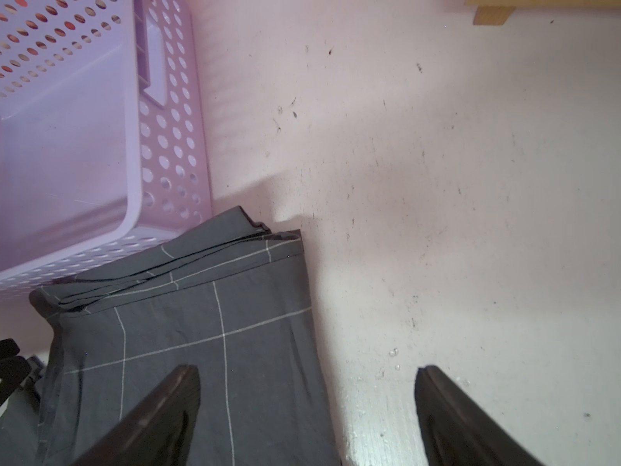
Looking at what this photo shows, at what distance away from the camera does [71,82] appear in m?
0.314

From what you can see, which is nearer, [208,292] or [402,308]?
[402,308]

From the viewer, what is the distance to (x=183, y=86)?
217 millimetres

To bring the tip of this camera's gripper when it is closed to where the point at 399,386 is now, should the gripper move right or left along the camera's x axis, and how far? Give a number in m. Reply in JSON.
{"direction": "right", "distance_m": 0.054}

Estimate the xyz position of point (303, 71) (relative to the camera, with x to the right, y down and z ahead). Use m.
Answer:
(-0.006, -0.126, 0.219)

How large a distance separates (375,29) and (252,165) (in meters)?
0.141

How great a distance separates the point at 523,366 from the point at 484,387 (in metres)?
0.024

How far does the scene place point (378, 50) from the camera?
0.663ft

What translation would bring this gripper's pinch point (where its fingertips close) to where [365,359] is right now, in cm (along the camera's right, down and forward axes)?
(3.4, 2.7, 7.7)

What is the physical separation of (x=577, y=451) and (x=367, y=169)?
187 mm

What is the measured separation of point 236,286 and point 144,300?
8.4 centimetres

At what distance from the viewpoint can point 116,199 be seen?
0.845 ft

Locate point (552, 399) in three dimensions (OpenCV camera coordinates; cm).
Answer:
(13.2, 8.4, 14.0)

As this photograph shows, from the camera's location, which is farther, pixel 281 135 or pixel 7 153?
pixel 7 153

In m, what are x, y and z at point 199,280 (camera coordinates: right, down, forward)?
(-0.085, 0.034, 0.202)

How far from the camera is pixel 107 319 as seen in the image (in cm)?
22.4

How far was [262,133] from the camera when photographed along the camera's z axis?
0.221 m

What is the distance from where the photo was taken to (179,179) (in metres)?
0.185

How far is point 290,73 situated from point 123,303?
0.228 meters

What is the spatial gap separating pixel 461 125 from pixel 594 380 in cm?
15.4

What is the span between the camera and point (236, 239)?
0.195m

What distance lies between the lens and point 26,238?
0.293 meters

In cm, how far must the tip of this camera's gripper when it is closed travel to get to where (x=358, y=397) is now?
9.5

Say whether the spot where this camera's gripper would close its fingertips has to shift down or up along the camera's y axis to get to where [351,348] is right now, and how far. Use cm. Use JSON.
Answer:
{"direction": "down", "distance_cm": 2.2}

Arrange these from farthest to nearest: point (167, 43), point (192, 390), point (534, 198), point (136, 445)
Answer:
point (167, 43) > point (534, 198) > point (192, 390) > point (136, 445)

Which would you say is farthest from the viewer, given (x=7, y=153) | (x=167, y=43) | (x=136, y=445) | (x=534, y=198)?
(x=7, y=153)
